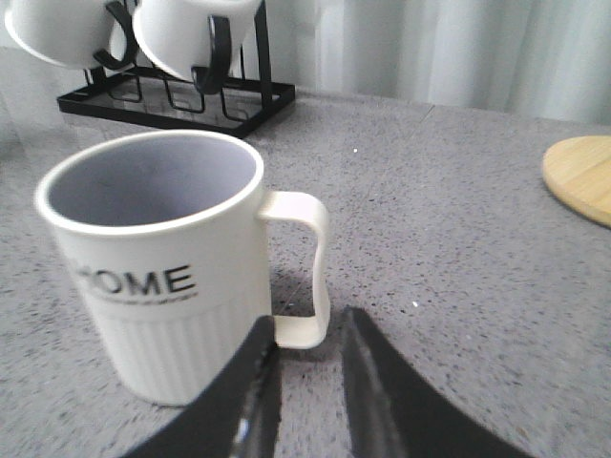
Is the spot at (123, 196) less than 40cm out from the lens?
yes

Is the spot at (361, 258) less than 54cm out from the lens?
yes

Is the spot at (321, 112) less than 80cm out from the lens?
yes

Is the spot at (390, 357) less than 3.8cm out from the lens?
no

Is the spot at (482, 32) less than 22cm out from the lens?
no

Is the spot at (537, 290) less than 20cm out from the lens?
no

